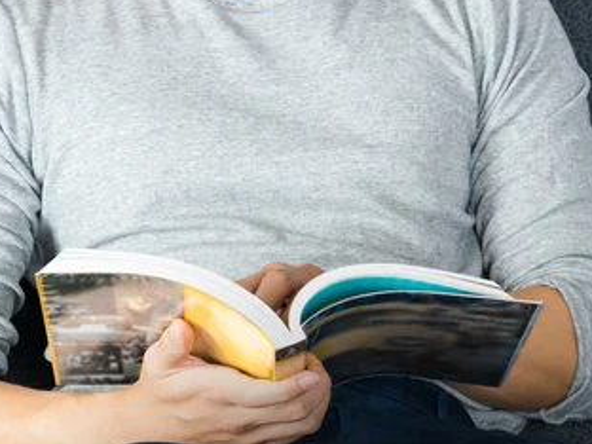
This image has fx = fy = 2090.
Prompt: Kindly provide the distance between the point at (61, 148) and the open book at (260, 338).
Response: 36 centimeters

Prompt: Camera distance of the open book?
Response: 136 centimeters

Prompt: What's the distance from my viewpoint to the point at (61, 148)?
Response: 165 centimeters

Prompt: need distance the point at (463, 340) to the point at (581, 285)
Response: 19 centimeters

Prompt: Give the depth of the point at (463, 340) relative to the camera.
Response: 147 centimeters

